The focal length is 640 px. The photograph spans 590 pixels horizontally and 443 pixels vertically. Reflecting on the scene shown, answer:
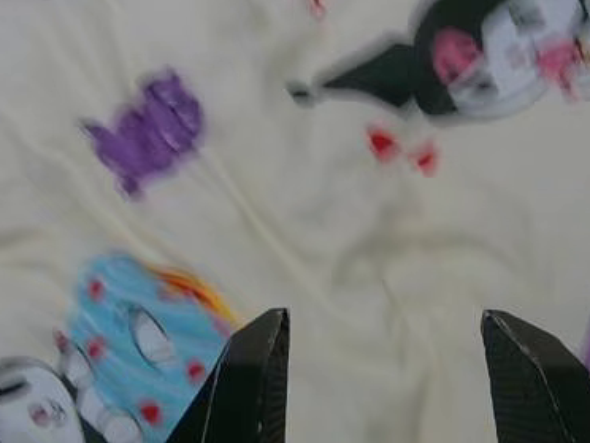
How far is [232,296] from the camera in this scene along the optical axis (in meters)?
0.427

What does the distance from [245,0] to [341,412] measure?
35.7 cm

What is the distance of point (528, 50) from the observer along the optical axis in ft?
1.506

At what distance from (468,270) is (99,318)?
235 mm

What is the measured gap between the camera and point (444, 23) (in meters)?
0.495

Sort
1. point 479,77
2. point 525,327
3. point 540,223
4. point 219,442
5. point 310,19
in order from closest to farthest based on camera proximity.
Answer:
point 219,442
point 525,327
point 540,223
point 479,77
point 310,19

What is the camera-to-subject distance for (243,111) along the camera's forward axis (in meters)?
0.506

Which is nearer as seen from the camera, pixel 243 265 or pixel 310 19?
pixel 243 265

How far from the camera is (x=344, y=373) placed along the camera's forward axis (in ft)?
1.257

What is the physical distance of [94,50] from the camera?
567mm

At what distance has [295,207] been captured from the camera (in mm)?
457

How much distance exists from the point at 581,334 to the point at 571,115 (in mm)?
154

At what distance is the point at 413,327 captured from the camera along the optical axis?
0.397 metres

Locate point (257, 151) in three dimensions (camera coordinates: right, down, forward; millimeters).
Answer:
(-27, -50, 487)

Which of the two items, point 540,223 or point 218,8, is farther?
point 218,8

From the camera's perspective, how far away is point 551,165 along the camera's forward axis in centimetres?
40.8

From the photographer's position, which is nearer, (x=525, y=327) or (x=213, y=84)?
(x=525, y=327)

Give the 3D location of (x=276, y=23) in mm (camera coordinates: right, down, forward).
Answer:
(-14, -162, 550)

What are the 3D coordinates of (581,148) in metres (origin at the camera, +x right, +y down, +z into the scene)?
(0.180, -0.045, 0.406)

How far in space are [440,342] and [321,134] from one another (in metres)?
0.175

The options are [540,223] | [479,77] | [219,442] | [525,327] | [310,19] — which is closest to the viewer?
[219,442]

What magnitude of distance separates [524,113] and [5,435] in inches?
14.96
